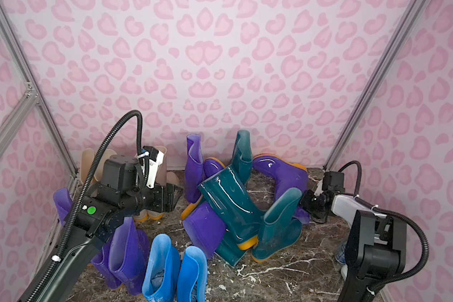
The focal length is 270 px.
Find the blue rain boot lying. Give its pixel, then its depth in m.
(194, 268), 0.658 m
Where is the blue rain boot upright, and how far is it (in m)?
(161, 254), 0.768 m
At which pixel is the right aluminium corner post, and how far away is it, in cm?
(417, 0), 74.7 cm
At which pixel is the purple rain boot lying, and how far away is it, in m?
(197, 170), 0.907 m
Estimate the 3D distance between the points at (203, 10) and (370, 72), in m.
0.621
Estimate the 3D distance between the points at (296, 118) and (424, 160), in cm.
44.0
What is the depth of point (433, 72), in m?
0.744
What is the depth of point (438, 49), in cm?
73.6
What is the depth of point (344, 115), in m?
1.066
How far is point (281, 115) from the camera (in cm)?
107.0
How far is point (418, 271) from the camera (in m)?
0.492
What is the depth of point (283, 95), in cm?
100.1
